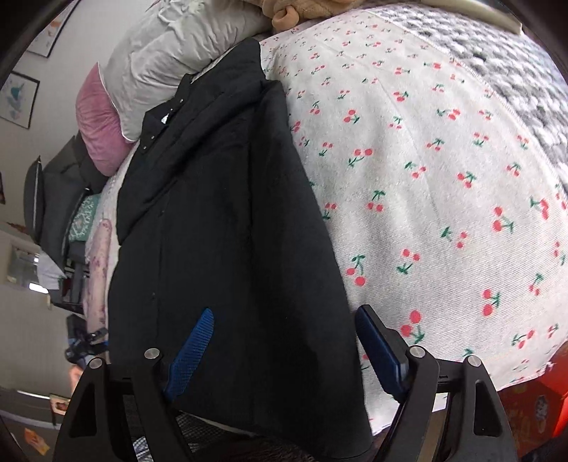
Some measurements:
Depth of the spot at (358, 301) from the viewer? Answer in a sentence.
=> In this image, the depth of the spot at (358, 301) is roughly 12.4 cm.
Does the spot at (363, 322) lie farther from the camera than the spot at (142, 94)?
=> No.
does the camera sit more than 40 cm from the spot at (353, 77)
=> No.
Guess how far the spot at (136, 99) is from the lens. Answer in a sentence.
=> The camera sees the spot at (136, 99) at a depth of 63.4 cm.
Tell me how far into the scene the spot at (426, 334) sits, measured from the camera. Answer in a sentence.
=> The spot at (426, 334) lies at roughly 9.4 cm from the camera.
